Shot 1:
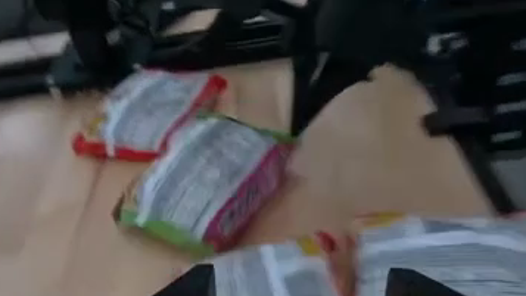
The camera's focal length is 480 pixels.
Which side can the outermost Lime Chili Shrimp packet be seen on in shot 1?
left
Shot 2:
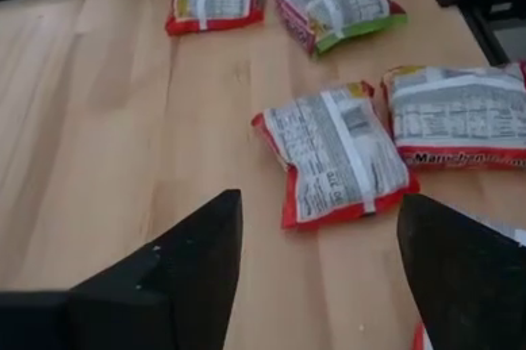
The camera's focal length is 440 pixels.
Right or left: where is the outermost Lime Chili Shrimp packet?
right
